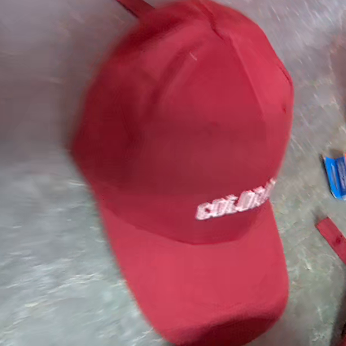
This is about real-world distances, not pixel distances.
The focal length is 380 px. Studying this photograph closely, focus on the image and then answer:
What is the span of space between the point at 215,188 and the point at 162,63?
86 mm

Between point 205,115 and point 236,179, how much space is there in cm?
4.8

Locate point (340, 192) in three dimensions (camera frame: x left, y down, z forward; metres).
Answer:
(-0.195, 0.020, 0.427)

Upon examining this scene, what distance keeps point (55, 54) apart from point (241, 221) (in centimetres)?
20.3

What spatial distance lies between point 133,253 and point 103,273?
2.6 centimetres

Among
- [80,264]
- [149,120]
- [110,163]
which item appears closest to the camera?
[149,120]

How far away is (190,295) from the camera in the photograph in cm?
29.3

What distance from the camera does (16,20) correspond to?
0.33 metres

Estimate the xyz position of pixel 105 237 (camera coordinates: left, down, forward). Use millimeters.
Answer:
(51, 46, 300)

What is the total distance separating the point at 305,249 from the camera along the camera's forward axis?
1.257 feet

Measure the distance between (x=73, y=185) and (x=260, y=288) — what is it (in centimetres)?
16.9

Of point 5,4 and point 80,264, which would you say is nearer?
point 80,264

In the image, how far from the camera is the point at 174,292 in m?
0.29

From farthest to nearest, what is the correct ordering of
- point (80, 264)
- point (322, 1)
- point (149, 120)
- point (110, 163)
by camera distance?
point (322, 1), point (80, 264), point (110, 163), point (149, 120)

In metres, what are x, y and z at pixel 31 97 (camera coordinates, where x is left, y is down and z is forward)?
(0.110, -0.056, 0.309)

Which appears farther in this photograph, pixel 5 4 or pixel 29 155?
pixel 5 4

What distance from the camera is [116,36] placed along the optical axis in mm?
363

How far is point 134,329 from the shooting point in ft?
0.95

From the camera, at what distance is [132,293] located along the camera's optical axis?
0.29 metres

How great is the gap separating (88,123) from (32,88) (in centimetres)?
7.0

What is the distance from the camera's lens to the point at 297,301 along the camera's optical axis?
0.36 m

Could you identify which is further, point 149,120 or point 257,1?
point 257,1

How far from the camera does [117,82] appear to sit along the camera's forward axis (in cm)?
26.3
